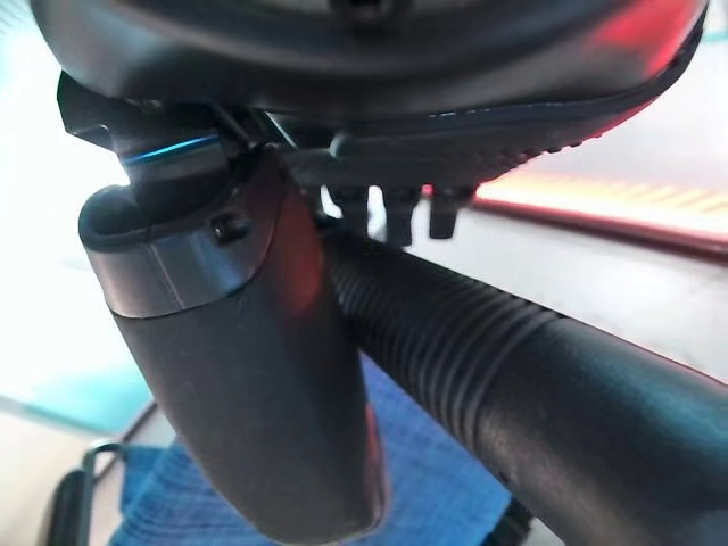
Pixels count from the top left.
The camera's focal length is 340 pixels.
Guess how far the spot at pixel (x=539, y=488) is from the lens. Use mm. Roughly 73 mm.
Determine whether the spot at pixel (x=687, y=18) is positioned farther from the camera than the spot at pixel (x=298, y=193). No.
Quick one: depth of the spot at pixel (x=295, y=282)? Use mm. Roughly 65 mm.
How far apart are the spot at pixel (x=687, y=18) and the spot at pixel (x=298, y=193) in real space, point to point? Use mm. Roughly 63 mm.
What's the length of the vector from the spot at pixel (x=539, y=488) to the spot at pixel (x=295, y=282)? Use mm. Roughly 68 mm.
